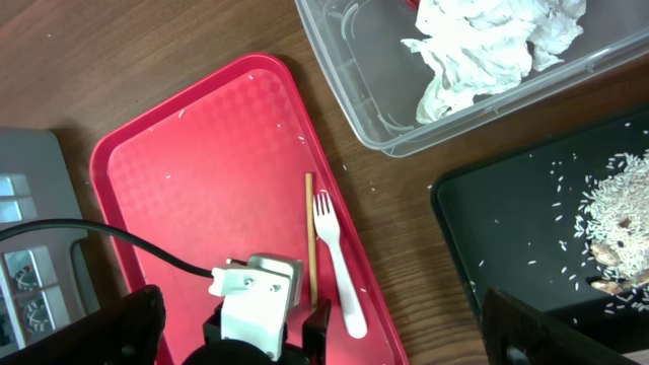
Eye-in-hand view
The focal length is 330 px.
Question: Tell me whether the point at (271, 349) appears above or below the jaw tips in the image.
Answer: below

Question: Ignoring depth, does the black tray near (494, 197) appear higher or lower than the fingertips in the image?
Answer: higher

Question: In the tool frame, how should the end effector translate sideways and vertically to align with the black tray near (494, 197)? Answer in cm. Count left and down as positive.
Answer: [-16.8, 7.6]

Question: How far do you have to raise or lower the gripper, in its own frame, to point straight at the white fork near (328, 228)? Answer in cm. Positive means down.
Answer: 12.1

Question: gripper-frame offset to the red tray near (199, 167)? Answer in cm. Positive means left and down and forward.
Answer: [15.1, 8.0, 29.8]

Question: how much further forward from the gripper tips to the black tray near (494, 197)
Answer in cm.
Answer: 21.5

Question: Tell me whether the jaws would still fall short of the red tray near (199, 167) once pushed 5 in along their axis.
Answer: yes

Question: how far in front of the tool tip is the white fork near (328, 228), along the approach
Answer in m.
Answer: 0.228

